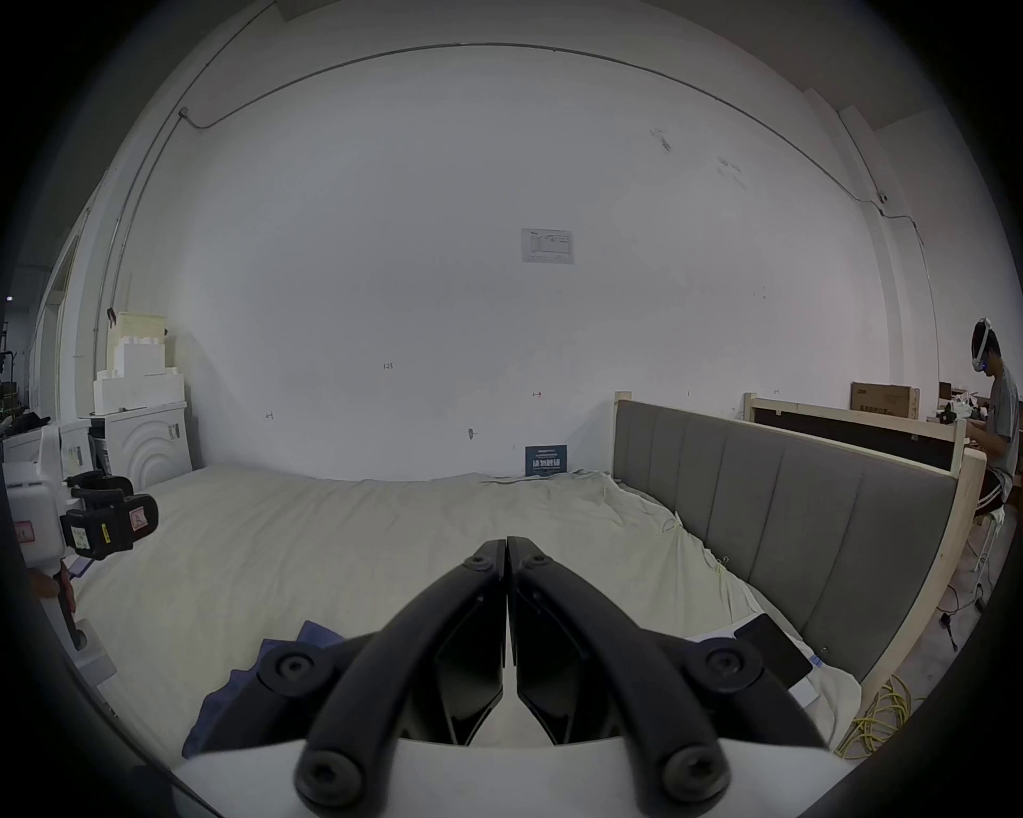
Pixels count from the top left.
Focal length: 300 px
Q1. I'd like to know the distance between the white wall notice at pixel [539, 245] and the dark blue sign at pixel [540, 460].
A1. 92.0 cm

